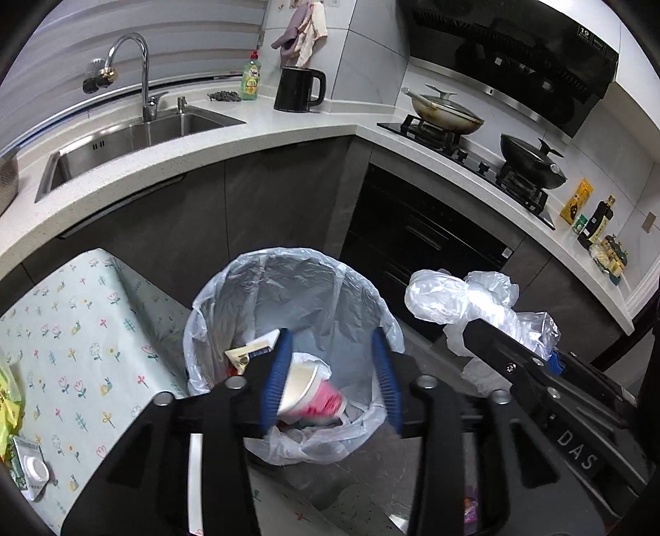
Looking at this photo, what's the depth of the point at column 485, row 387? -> 11.5cm
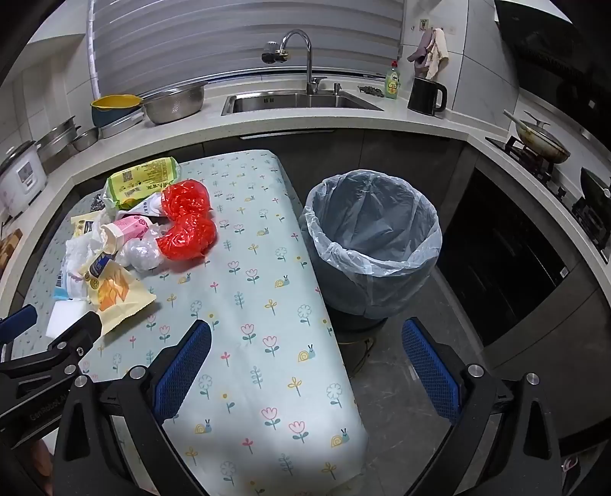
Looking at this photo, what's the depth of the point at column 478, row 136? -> 72.8cm
